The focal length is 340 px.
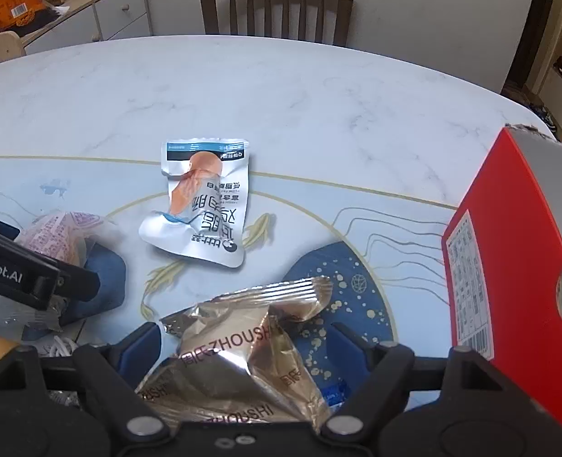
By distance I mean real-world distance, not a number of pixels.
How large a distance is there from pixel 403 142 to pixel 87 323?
287 mm

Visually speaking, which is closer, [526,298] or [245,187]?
[526,298]

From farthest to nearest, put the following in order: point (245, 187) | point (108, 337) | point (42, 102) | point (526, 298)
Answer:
point (42, 102)
point (245, 187)
point (108, 337)
point (526, 298)

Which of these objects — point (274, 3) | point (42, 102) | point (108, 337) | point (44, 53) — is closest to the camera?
point (108, 337)

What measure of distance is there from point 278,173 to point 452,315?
159 millimetres

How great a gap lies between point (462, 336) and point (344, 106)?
0.754 ft

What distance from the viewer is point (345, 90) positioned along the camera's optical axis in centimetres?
32.4

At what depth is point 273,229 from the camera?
225mm

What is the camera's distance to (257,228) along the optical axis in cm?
22.4

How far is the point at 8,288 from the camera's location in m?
0.110

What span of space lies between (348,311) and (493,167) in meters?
0.121

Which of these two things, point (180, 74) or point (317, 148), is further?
point (180, 74)

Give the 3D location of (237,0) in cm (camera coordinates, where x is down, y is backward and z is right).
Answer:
(-68.5, -83.7, -10.9)

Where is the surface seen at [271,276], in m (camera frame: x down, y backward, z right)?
(0.029, -0.205, -0.006)

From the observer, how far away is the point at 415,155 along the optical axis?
0.275 metres

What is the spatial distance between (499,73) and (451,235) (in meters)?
1.040

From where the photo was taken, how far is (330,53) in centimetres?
37.0

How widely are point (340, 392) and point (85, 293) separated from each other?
14.2cm

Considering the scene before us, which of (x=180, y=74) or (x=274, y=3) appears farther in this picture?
(x=274, y=3)

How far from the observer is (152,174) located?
24.7 centimetres

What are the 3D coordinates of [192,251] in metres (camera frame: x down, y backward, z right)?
(0.014, -0.199, -0.053)

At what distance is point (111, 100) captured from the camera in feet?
1.002

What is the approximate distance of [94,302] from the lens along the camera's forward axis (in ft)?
0.608
